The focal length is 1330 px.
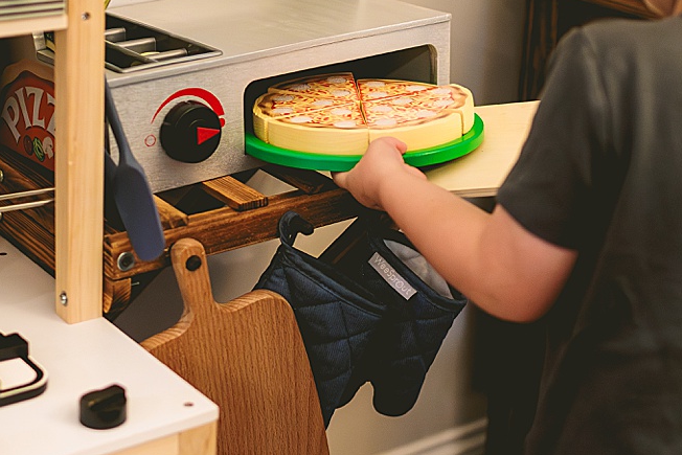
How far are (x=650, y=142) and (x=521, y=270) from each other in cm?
16

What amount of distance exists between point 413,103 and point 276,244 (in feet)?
1.61

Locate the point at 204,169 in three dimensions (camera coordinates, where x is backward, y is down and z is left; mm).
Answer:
(-1516, -66, 156)

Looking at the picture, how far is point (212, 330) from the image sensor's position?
1.47 metres

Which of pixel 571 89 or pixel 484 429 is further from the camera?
pixel 484 429

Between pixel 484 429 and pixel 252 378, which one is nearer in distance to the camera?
pixel 252 378

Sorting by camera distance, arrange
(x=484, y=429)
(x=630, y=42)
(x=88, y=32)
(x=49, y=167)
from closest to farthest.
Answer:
(x=630, y=42), (x=88, y=32), (x=49, y=167), (x=484, y=429)

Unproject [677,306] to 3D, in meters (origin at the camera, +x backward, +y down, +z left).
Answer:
(-1.06, 0.06, -0.26)

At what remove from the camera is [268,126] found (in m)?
1.52

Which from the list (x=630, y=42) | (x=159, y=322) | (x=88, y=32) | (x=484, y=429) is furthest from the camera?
(x=484, y=429)

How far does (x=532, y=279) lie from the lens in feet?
3.63

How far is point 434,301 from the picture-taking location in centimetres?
156

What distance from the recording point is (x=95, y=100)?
129 centimetres

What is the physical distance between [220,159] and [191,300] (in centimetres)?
18

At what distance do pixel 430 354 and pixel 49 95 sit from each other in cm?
54

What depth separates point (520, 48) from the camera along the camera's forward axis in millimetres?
2237

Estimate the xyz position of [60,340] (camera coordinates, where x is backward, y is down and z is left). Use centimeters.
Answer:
(-135, 11, 29)

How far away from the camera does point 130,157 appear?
132cm

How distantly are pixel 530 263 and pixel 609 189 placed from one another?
91 mm

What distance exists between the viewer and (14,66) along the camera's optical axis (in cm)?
151

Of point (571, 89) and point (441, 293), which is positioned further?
point (441, 293)

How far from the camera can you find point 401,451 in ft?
7.78

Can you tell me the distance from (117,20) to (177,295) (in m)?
0.39
